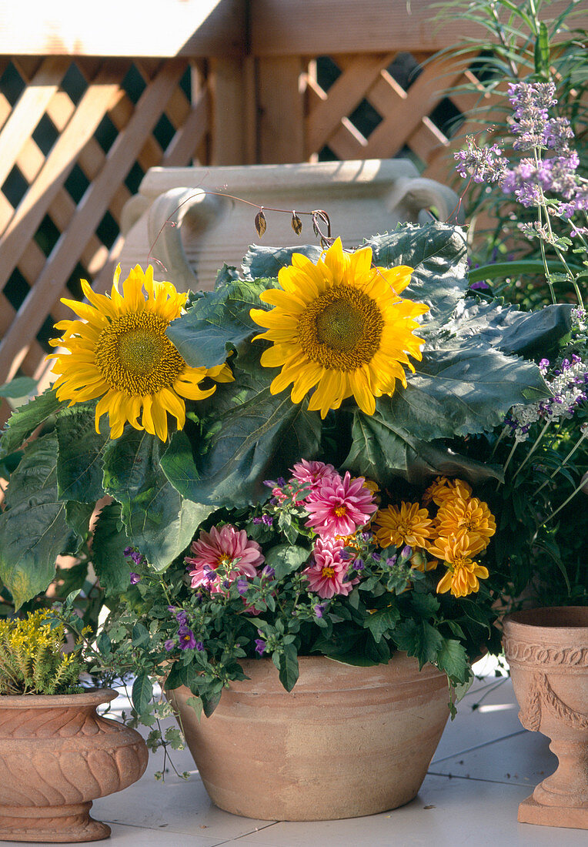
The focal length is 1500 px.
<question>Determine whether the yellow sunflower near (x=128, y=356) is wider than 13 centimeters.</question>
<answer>yes</answer>
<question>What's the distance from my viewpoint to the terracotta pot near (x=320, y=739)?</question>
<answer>It's roughly 190 centimeters from the lens.</answer>
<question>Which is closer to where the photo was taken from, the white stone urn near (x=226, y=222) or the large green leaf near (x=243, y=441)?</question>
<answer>The large green leaf is nearer the lens.</answer>
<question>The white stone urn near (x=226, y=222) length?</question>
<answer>Around 53 centimeters long.</answer>
